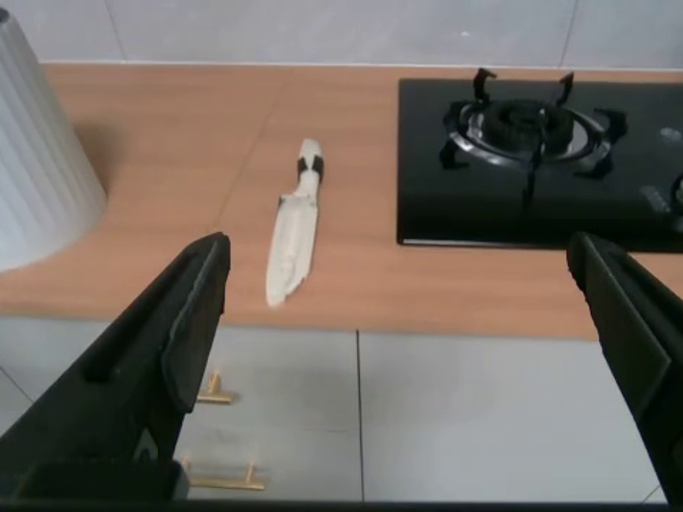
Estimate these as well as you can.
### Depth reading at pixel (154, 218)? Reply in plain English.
In camera coordinates, pixel (154, 218) has a depth of 50.0 cm.

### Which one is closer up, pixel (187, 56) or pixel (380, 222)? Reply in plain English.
Weighing pixel (187, 56) against pixel (380, 222) for camera distance, the nearer is pixel (380, 222).

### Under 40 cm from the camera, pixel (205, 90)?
Nope.

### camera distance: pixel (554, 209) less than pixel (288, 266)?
Nope.

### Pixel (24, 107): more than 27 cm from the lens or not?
Yep.

